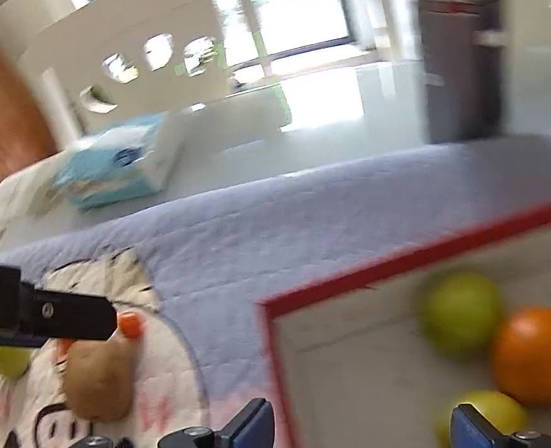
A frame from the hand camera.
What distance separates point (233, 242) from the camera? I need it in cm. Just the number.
37.8

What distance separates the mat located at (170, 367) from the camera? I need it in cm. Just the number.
32.8

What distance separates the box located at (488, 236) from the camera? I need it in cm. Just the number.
24.8

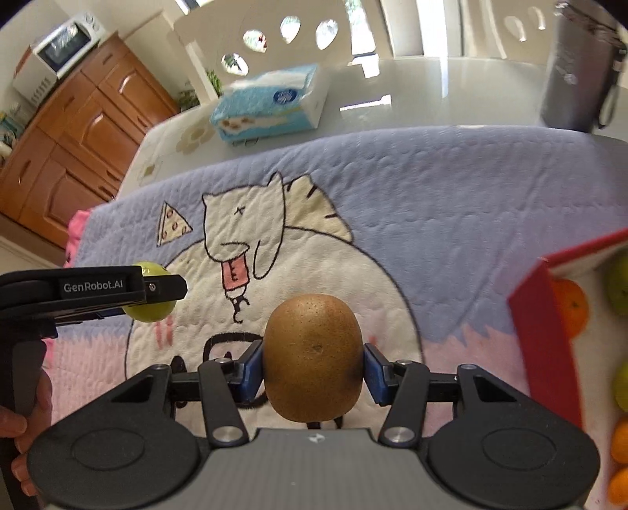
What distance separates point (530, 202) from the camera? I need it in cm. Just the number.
18.3

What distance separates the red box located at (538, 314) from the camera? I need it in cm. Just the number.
12.7

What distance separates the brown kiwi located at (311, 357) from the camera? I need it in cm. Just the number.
10.8

